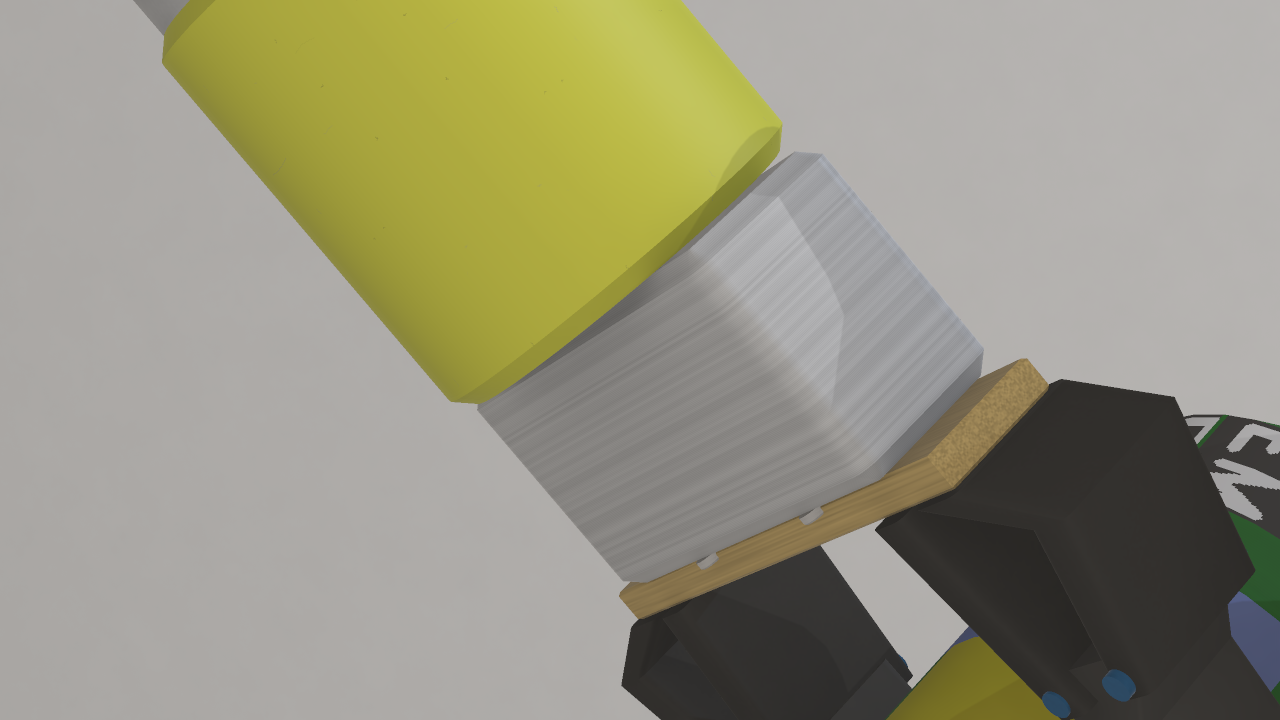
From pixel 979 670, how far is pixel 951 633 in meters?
2.772

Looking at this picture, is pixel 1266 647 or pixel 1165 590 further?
pixel 1266 647

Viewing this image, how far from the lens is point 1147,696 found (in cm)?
40.6

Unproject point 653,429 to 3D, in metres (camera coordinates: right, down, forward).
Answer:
(0.002, 0.010, 0.440)

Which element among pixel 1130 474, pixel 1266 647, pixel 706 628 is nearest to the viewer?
pixel 1130 474

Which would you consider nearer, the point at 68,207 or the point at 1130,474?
the point at 1130,474

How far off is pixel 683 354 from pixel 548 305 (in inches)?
0.83

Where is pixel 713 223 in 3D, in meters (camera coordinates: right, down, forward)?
(0.010, -0.019, 0.416)

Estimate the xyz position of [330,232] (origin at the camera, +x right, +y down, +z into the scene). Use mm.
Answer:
(-45, -19, 429)

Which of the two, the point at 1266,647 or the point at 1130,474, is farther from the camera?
the point at 1266,647

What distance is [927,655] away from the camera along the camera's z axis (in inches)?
126.08

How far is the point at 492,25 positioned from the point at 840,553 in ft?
9.300

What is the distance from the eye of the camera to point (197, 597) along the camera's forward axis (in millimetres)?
3521

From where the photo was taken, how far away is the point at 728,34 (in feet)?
10.482

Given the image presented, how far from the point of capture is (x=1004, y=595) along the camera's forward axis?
41.3 cm

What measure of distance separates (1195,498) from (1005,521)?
0.091 ft

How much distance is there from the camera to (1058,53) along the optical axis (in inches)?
120.82

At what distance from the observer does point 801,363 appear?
40.8 cm

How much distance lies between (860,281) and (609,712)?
9.715 feet

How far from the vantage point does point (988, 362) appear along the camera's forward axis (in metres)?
3.137

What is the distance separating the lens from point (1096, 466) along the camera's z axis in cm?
39.2

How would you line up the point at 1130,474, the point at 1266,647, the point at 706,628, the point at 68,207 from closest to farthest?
the point at 1130,474
the point at 1266,647
the point at 706,628
the point at 68,207

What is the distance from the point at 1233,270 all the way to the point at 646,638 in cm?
262.1
